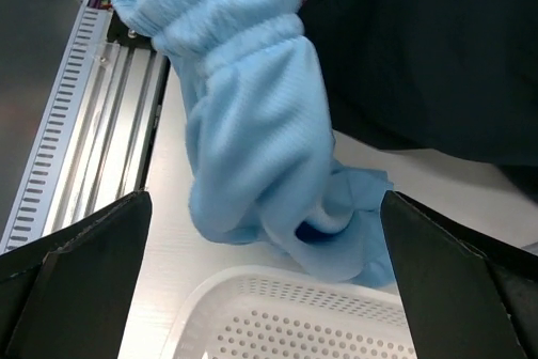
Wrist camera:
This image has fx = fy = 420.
Input: Side offset from my fingertips to the white perforated basket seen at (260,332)?
Output: I need to move sideways to line up with the white perforated basket, and the move is 0.007 m to the left.
Input: The blue cloth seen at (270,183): how far in front of the fingers, along the direction the hand points?
Output: In the gripper's forward direction, the gap from the tips to the blue cloth measures 0.013 m.
Input: Is the gripper going to be short of the white perforated basket even after moving 0.036 m in the direction it points?
Output: Yep
